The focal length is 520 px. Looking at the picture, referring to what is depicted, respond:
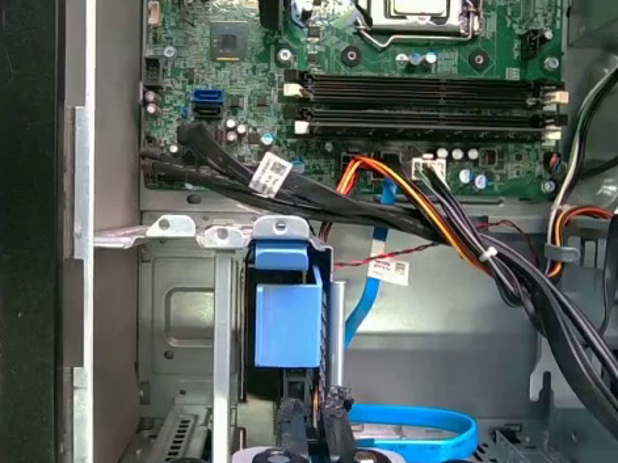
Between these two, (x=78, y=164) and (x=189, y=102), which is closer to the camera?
(x=78, y=164)

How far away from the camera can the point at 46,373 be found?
0.14 metres

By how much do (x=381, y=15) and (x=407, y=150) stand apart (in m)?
0.08

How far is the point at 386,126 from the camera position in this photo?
28.1cm

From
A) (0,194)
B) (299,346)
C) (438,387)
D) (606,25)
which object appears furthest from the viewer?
(438,387)

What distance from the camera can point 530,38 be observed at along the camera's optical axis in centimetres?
30.0

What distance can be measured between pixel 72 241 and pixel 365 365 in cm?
22.4

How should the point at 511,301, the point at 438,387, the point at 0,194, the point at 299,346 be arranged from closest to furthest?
the point at 0,194, the point at 299,346, the point at 511,301, the point at 438,387

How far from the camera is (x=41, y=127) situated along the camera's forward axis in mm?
138

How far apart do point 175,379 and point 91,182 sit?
0.648 feet

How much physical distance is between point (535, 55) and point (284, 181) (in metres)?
0.18

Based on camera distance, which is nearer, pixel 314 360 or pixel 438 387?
pixel 314 360

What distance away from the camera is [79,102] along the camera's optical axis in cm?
14.4

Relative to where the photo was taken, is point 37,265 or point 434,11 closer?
point 37,265

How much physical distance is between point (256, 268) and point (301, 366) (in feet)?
0.11

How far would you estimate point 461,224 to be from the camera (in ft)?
0.84

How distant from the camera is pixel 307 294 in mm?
165

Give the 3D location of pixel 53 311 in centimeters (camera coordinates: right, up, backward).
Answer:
(-7.2, -2.2, -14.1)

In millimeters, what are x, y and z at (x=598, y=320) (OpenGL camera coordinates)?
(136, -42, -252)

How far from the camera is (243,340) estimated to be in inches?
6.66

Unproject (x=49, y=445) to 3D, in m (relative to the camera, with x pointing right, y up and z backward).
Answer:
(-0.074, -0.061, -0.143)

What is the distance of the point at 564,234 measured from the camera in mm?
296

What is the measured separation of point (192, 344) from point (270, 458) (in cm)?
20.3
